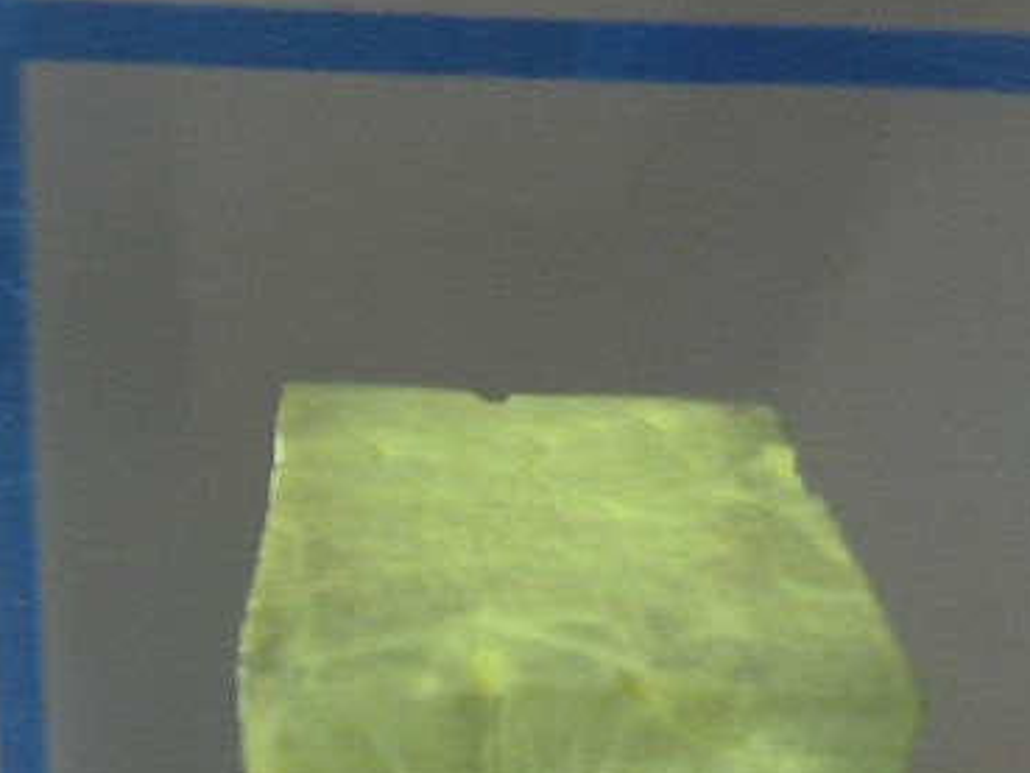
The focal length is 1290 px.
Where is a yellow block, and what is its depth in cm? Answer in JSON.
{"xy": [579, 699], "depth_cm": 10.7}
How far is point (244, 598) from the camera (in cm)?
25.0
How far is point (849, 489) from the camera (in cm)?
25.3
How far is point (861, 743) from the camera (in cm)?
11.0
